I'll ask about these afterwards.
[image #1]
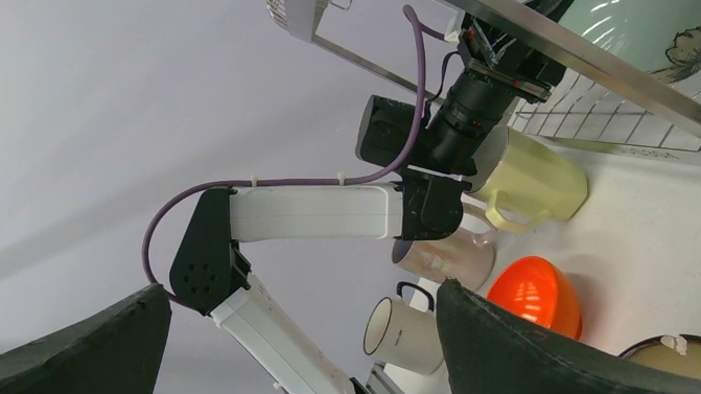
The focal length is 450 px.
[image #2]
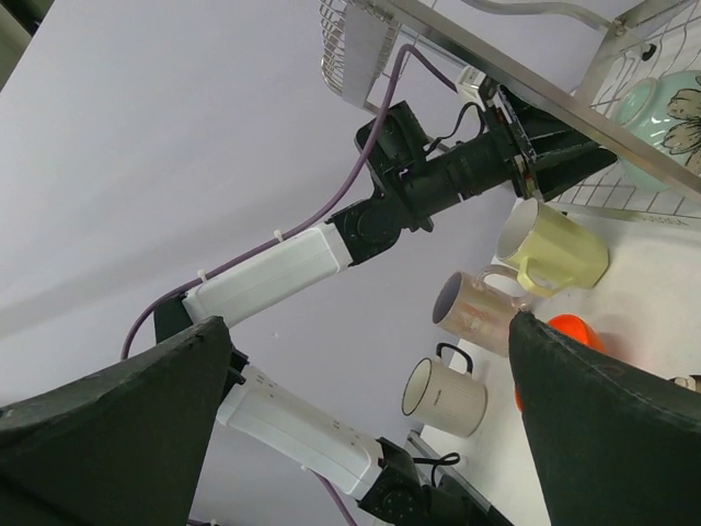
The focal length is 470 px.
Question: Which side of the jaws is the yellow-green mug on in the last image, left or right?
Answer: right

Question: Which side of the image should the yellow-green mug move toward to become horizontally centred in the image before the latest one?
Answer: left

